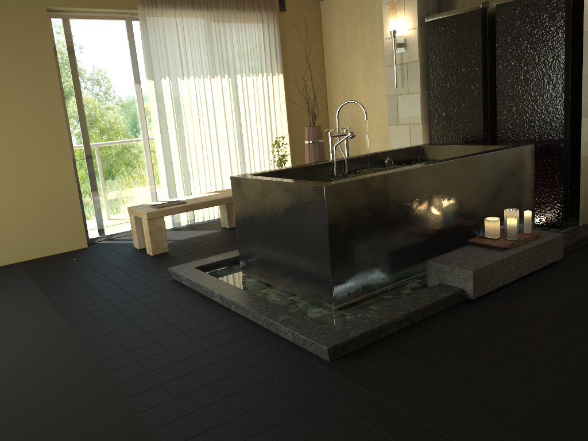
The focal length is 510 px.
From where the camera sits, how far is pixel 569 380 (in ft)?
6.75

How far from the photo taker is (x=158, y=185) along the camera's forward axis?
18.8 feet

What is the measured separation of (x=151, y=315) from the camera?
317cm

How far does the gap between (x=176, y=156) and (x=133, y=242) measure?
44.2 inches

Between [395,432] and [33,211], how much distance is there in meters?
4.22

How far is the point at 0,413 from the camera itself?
2.20 m

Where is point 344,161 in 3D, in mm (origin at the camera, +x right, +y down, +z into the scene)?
(413, -415, 4135)

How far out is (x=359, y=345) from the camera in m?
2.50

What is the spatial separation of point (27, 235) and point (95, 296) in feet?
5.50

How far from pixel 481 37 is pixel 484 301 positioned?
2.63 meters

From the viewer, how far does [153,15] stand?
528cm

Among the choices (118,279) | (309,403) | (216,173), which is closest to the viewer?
(309,403)

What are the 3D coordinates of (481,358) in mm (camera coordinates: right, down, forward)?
(845, 658, 2295)

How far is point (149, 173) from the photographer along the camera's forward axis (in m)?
5.62

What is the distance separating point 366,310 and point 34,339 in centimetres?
194

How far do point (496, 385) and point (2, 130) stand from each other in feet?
14.9

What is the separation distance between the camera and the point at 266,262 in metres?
3.45

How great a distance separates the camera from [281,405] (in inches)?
81.5

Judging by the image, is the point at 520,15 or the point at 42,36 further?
the point at 42,36

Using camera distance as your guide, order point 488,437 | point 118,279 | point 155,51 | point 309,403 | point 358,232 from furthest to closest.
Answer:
point 155,51 > point 118,279 > point 358,232 > point 309,403 > point 488,437

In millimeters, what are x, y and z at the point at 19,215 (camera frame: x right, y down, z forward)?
(-2573, 27, 4777)

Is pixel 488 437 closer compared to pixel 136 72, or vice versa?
pixel 488 437

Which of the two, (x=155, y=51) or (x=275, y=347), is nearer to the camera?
(x=275, y=347)
